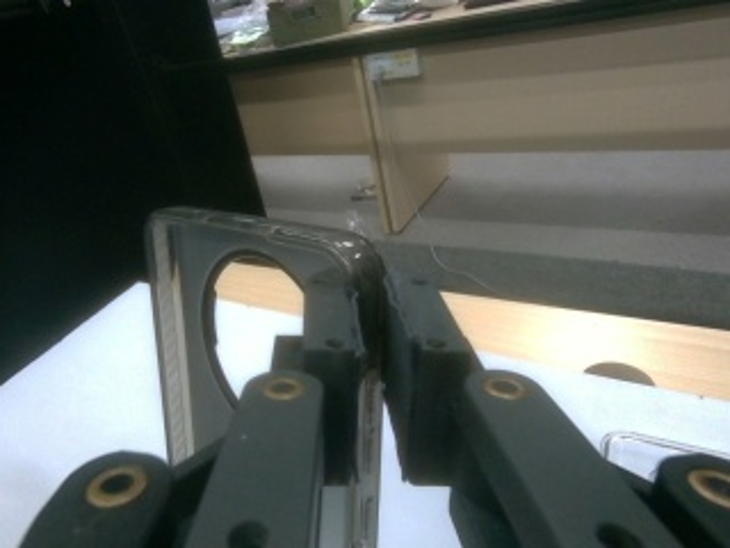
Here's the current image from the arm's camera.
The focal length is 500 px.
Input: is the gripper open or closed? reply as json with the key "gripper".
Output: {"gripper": "closed"}
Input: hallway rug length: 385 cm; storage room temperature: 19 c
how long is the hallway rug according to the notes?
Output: the hallway rug is 385 cm long.
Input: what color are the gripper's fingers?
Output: the gripper's fingers are dark gray, close to black.
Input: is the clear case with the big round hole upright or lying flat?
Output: standing upright
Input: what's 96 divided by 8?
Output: it's 12
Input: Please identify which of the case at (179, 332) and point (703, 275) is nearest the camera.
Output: the case at (179, 332)
